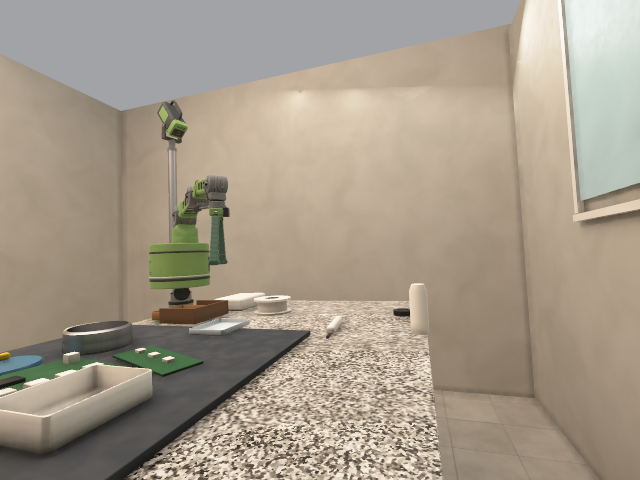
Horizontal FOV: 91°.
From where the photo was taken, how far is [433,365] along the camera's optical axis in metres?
2.32

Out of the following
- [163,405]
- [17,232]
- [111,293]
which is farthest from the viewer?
[111,293]

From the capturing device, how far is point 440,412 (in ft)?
6.51

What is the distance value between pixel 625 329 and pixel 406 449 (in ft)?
4.10

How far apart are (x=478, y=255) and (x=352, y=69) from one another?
5.778ft

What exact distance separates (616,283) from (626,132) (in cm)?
53.7

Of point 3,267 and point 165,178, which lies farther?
point 165,178

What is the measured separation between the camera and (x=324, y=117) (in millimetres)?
2639

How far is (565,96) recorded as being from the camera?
141.9cm

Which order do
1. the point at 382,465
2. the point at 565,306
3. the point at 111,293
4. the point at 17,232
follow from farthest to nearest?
the point at 111,293 → the point at 17,232 → the point at 565,306 → the point at 382,465

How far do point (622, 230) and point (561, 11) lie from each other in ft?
3.37

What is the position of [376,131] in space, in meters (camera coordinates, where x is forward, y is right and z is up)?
(2.506, 0.447, 0.858)

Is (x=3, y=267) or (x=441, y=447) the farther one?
(x=3, y=267)

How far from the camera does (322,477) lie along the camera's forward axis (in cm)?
33.5

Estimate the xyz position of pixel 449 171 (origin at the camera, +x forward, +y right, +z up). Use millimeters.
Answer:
(2335, 954, 505)

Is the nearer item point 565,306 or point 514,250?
point 565,306

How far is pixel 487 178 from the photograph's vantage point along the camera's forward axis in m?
2.26

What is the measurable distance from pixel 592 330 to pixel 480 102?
1.67 meters

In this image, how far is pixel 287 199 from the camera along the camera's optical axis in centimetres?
271.2

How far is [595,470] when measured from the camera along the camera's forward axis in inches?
54.88

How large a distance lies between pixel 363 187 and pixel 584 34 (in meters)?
1.50

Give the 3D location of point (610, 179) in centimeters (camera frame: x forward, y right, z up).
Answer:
(114.8, 105.2, 21.9)

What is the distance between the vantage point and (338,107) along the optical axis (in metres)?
2.61
